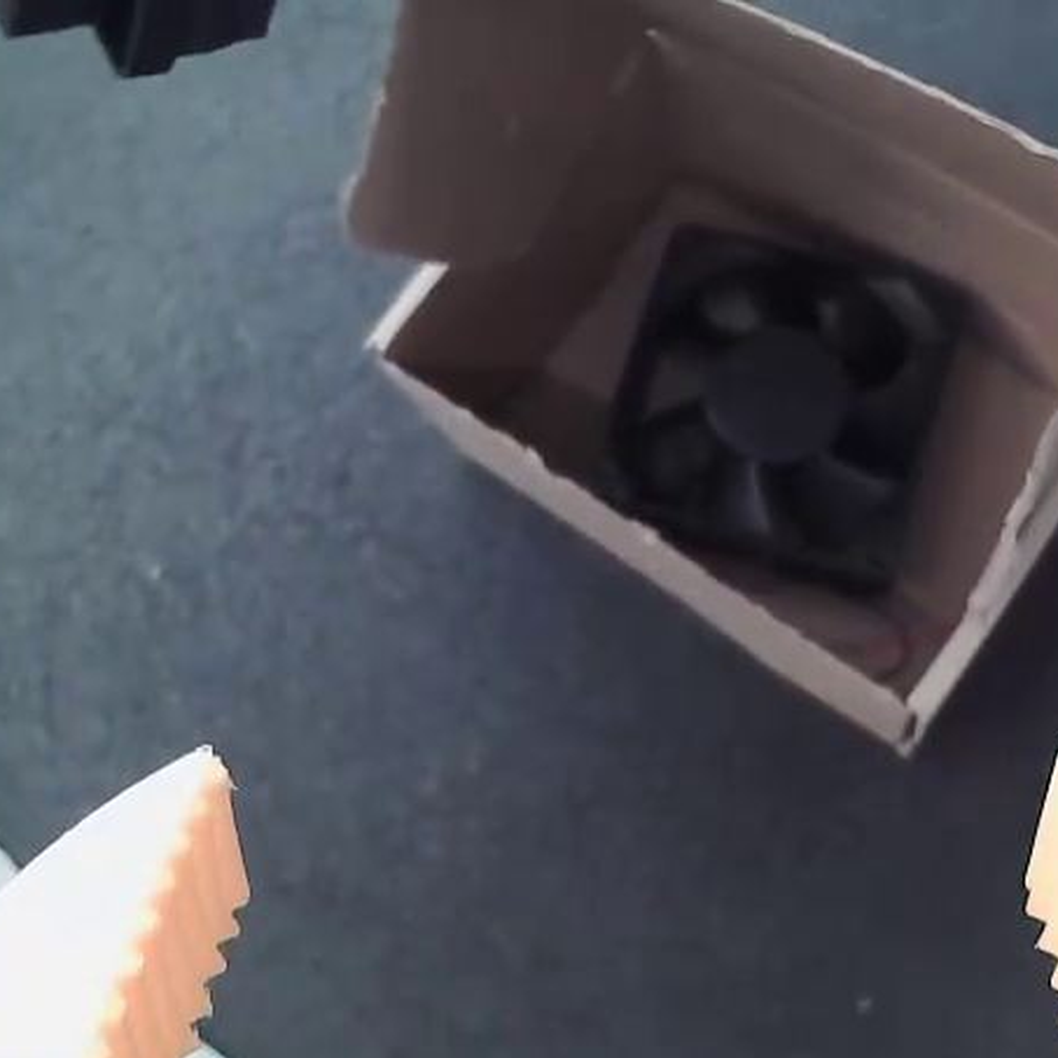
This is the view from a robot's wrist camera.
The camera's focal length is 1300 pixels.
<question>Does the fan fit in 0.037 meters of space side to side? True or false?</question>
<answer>False</answer>
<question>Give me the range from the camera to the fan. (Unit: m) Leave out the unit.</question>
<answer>0.367</answer>
